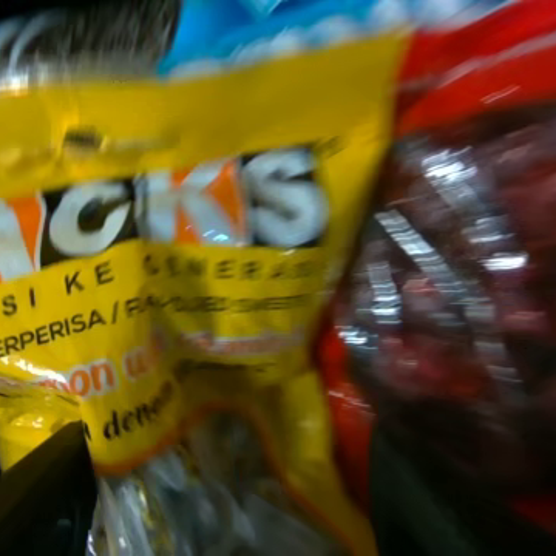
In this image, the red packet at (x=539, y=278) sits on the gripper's right.
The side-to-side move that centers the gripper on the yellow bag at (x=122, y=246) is 0.7 inches to the left.
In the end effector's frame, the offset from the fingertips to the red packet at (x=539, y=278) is 2.4 inches to the right, 1.2 inches up and 0.6 inches forward.
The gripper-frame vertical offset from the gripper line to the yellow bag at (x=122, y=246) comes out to 1.5 inches up.
